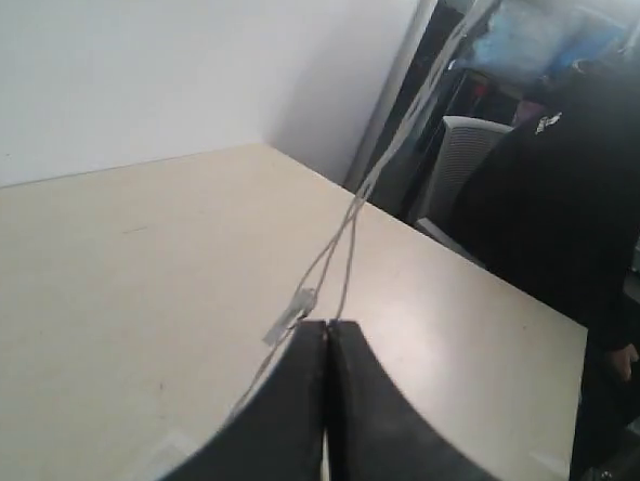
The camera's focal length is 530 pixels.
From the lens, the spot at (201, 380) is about 20.4 inches away.
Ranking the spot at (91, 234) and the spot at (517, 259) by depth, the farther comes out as the spot at (517, 259).
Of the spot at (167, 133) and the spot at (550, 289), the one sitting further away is the spot at (550, 289).
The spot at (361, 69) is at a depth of 52.9 inches.
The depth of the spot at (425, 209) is 54.9 inches.
